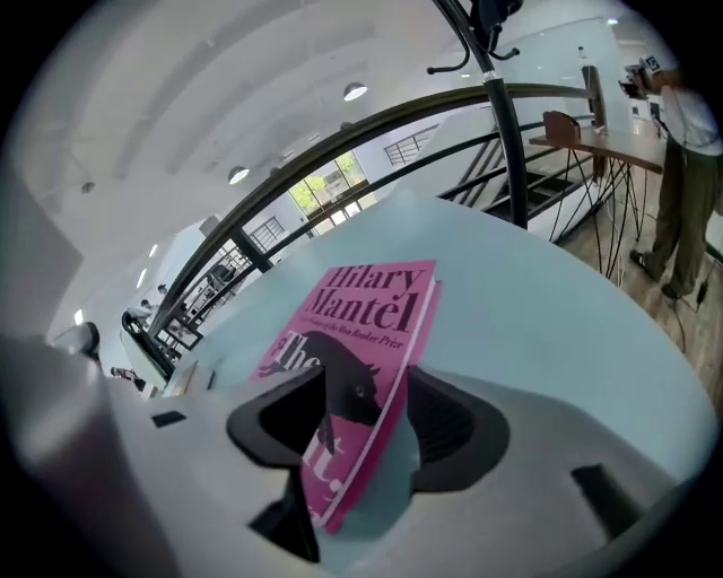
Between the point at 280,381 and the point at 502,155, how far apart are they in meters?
3.221

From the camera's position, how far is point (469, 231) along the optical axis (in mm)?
216

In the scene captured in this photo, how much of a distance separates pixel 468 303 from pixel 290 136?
6681 mm

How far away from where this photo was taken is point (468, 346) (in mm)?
119

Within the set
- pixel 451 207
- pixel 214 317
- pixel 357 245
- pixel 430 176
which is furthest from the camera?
pixel 430 176

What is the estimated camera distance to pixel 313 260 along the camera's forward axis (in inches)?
17.15

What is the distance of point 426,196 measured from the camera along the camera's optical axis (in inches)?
14.96

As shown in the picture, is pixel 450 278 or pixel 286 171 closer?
pixel 450 278

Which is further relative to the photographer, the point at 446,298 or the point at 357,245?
the point at 357,245

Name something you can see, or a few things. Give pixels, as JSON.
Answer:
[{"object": "pink book", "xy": [363, 304]}]

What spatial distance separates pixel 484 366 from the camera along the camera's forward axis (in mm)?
102

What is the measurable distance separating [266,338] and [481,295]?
33.1 centimetres

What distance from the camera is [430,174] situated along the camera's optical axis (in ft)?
5.978

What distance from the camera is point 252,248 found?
664 mm

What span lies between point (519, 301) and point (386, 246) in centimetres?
21.8

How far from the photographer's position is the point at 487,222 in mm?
209

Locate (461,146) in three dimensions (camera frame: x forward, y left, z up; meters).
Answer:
(0.561, -0.417, 0.590)

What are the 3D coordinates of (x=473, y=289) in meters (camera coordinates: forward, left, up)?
(0.152, -0.108, -0.007)
